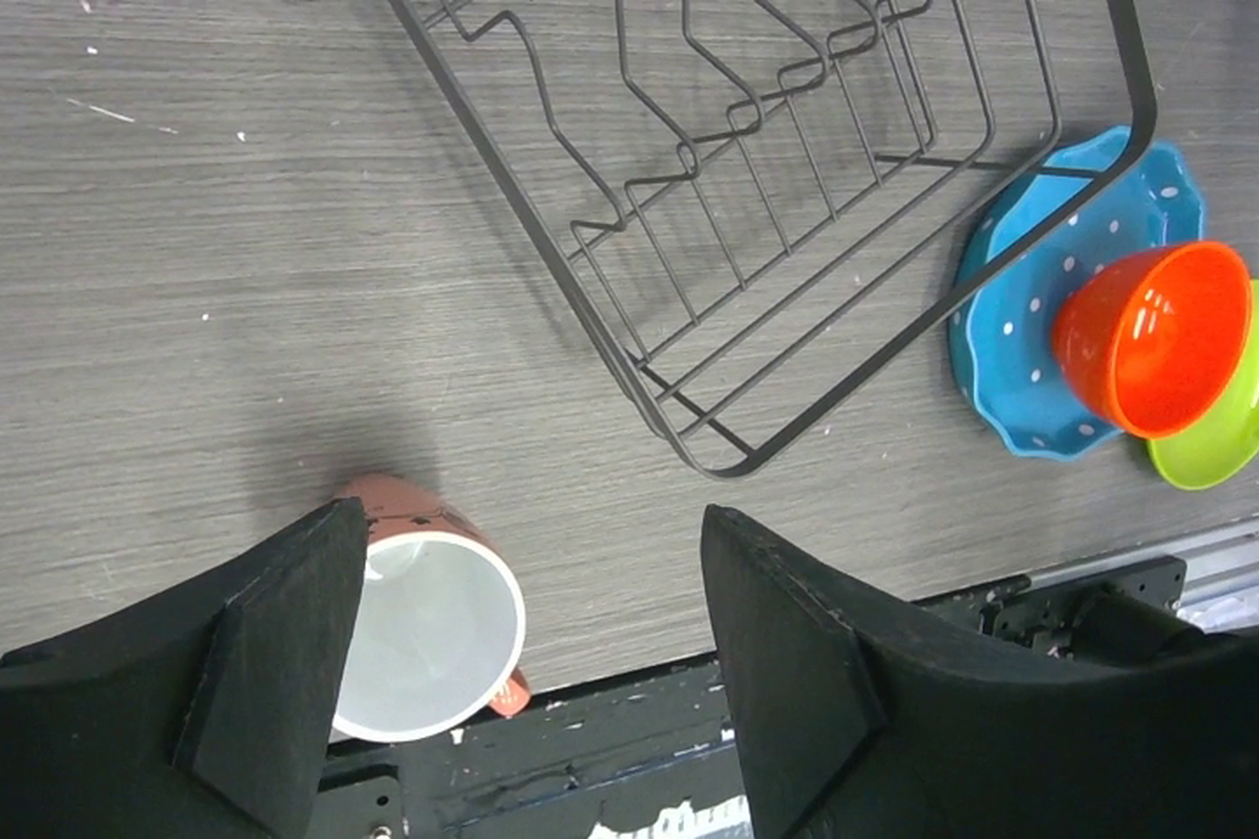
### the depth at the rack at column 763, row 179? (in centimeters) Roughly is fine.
Around 38 cm.

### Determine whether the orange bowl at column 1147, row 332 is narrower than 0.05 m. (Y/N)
N.

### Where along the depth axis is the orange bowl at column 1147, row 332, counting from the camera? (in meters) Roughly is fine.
Around 0.45 m.

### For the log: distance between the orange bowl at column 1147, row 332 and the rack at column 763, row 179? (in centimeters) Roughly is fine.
Around 27 cm.

